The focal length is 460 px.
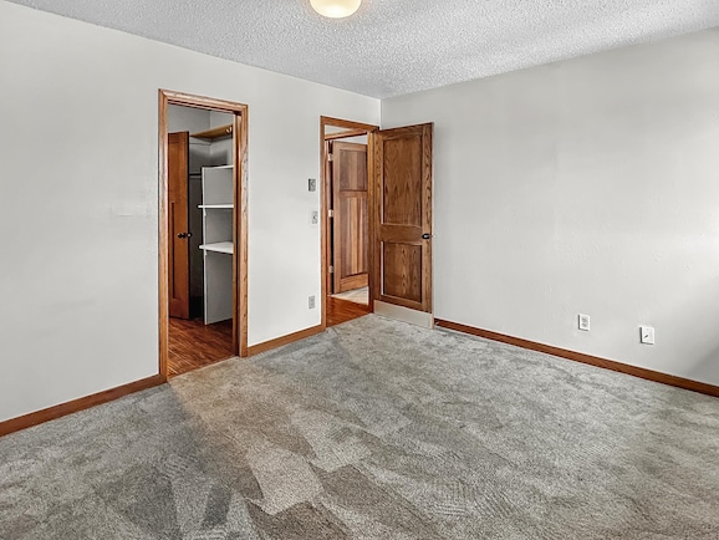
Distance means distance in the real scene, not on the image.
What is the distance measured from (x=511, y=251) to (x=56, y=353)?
3.50 meters

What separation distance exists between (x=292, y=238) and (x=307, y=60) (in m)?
1.49

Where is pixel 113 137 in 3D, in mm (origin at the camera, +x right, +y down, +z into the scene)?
(-1573, -848, 2896)

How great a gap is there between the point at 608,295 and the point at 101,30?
395cm

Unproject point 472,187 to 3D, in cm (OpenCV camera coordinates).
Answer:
(106, -78, 431)

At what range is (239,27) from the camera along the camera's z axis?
2.86 meters

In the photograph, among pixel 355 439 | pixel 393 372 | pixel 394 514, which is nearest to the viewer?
pixel 394 514

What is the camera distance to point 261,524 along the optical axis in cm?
181

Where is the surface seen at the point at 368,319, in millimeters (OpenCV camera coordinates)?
(100, 537, 5025)

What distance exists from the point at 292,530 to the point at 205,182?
3.74 m

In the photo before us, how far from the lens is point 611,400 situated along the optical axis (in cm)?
299

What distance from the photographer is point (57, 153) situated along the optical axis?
266 cm

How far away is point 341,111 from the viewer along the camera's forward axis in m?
4.54

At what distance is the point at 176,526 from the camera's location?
180cm

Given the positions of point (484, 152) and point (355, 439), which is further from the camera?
point (484, 152)

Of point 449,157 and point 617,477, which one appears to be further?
point 449,157

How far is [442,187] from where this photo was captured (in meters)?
4.54

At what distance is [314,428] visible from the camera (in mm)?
2593

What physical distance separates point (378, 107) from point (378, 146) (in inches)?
17.1

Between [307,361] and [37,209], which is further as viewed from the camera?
[307,361]

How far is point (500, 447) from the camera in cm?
241

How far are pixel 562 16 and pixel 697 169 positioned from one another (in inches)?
53.5

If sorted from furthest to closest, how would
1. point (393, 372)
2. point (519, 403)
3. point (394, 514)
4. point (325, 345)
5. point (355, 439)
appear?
point (325, 345), point (393, 372), point (519, 403), point (355, 439), point (394, 514)
